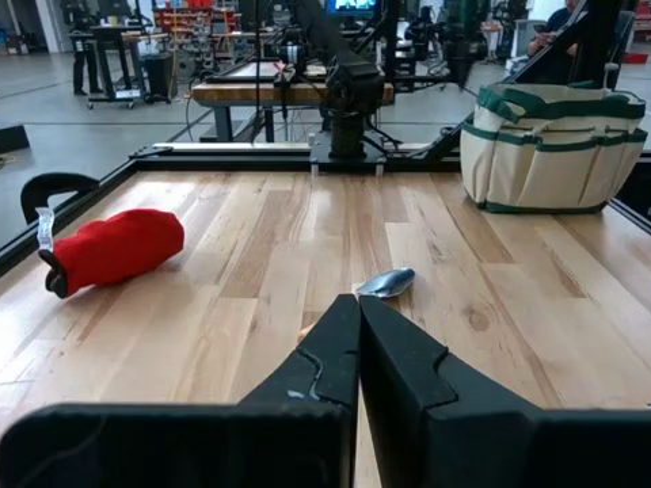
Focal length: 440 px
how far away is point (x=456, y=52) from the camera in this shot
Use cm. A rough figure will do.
299 cm
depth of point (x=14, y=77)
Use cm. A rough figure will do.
450 cm
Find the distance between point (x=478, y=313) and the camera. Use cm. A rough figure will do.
39 cm
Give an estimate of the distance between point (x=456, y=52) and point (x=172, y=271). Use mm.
3045 mm
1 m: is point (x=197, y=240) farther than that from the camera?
no
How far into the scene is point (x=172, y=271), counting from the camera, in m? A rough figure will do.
0.46 m
